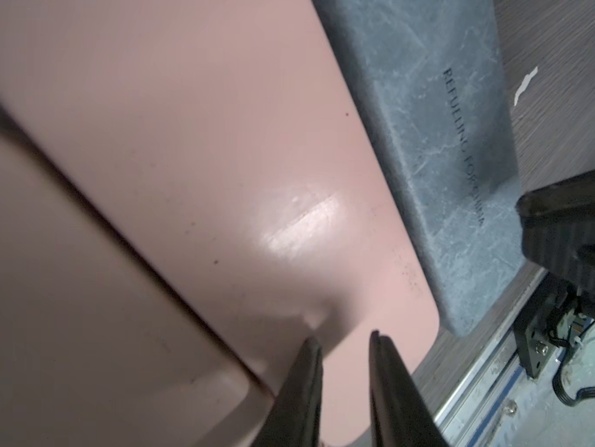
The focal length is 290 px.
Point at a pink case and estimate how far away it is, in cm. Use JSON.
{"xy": [149, 49], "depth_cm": 5.9}
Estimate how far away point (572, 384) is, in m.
0.33
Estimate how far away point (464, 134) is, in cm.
11.1
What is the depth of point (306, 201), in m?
0.08
